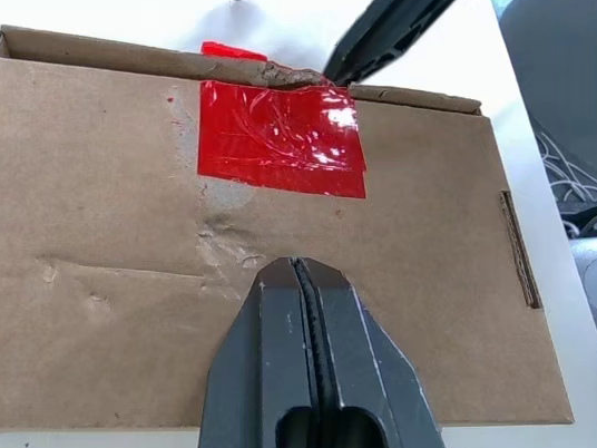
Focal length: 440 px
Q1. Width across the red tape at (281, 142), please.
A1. Around 46 millimeters.

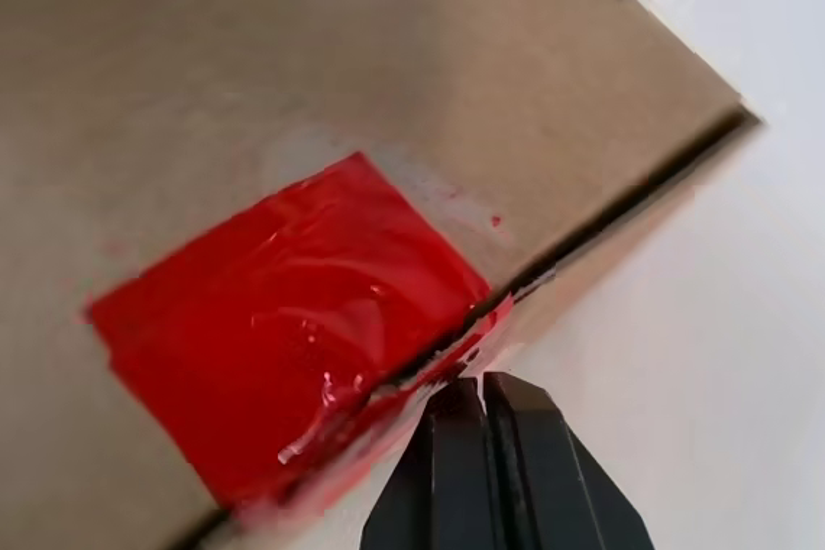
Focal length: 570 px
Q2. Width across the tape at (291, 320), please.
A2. Around 42 millimeters.

